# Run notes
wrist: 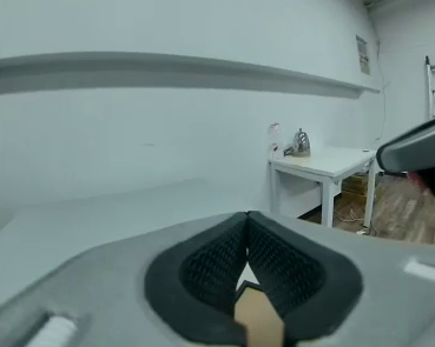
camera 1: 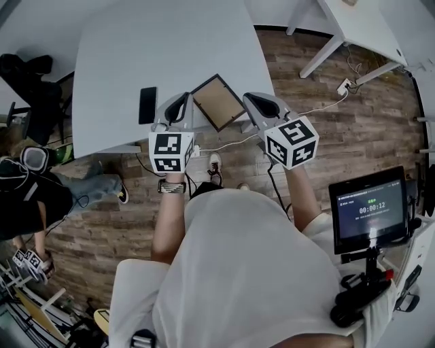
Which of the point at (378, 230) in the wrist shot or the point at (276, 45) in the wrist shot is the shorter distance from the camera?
The point at (276, 45) in the wrist shot
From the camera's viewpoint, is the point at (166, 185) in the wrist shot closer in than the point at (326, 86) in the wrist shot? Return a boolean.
True
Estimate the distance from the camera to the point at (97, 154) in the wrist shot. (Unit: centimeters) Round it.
74 centimetres
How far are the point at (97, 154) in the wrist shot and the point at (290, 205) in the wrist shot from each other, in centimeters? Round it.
135 centimetres
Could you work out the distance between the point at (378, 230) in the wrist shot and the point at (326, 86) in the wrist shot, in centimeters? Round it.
141 centimetres
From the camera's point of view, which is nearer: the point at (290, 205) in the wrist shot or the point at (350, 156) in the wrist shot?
The point at (350, 156) in the wrist shot
